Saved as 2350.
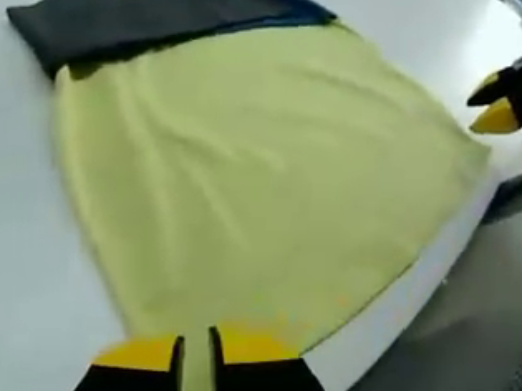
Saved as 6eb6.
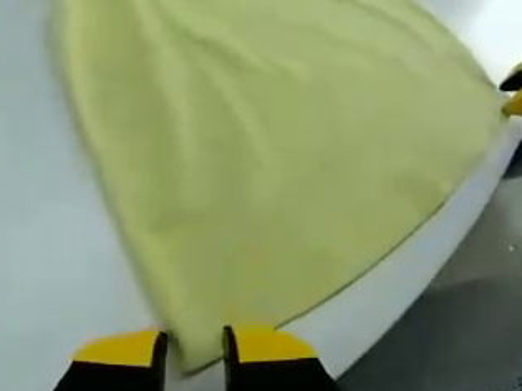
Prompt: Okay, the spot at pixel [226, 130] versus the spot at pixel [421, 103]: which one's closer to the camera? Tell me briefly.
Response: The spot at pixel [226, 130] is closer to the camera.

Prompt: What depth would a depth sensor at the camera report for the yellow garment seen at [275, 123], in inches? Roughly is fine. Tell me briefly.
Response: The camera is 7 inches from the yellow garment seen at [275, 123].

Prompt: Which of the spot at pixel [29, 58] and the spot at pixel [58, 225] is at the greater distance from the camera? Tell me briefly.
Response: The more distant is the spot at pixel [29, 58].

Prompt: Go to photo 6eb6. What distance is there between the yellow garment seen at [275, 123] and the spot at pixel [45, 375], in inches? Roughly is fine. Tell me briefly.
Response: It comes to 6 inches.

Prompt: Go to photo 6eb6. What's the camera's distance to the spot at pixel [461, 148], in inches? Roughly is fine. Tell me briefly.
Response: The camera is 9 inches from the spot at pixel [461, 148].

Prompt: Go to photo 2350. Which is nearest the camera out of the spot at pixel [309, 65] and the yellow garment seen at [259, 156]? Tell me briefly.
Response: It's the yellow garment seen at [259, 156].

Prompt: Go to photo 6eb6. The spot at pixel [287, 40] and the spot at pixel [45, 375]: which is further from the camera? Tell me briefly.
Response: The spot at pixel [287, 40] is further away.

